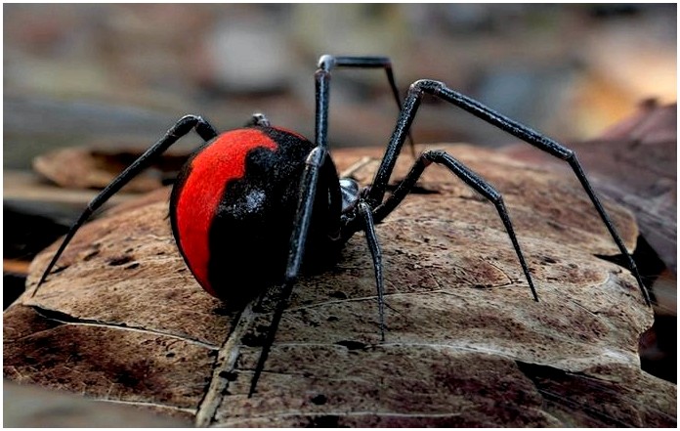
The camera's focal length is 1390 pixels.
does the spider @ (302, 196) sit further than 6 in away from the lens
Answer: No
What's the distance to the surface at (389, 267) from the camera position in inches? A rough figure will do. Number only.
Answer: 3
Compute the depth of the surface at (413, 246) in camera coordinates. Report lengths in inches. A rough figure will do. Number only.
Answer: 3
